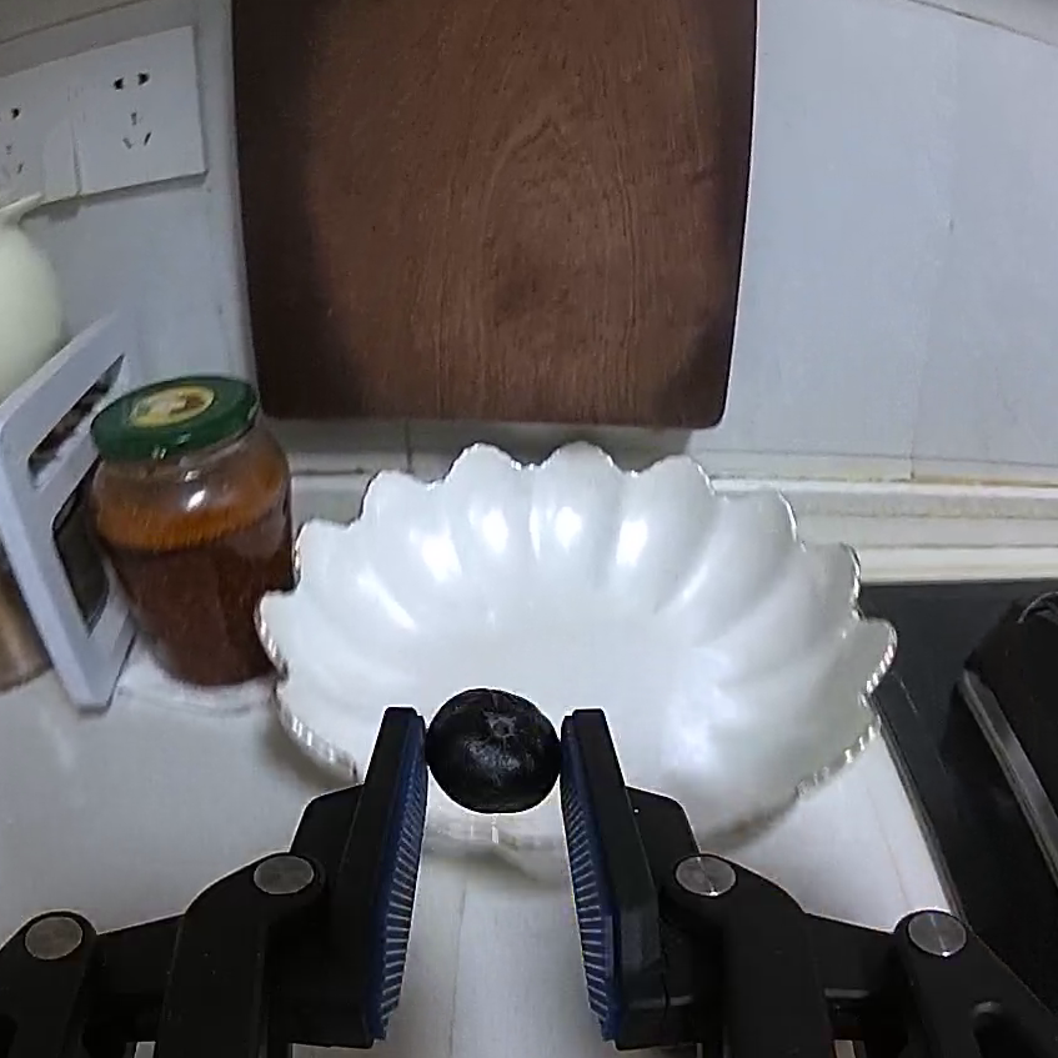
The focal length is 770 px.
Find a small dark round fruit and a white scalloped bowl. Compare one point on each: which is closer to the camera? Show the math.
Small dark round fruit: at (492, 752), depth ≈ 11.8 cm
White scalloped bowl: at (577, 562), depth ≈ 44.8 cm
Depths: 11.8 < 44.8
Closer to the camera: small dark round fruit
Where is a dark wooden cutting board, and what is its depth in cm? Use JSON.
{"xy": [496, 100], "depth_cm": 33.7}
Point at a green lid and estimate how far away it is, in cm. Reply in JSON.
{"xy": [175, 417], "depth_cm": 32.6}
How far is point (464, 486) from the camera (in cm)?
44.4
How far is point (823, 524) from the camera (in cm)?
47.8
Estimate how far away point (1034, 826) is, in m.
0.270
